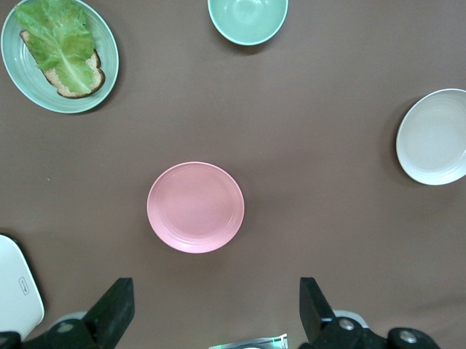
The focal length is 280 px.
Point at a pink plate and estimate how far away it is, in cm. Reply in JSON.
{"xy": [195, 206], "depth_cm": 60.1}
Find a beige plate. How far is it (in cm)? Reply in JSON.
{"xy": [435, 137], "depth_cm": 58.8}
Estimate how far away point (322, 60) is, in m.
0.55
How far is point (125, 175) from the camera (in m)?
0.58
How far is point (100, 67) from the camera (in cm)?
52.1
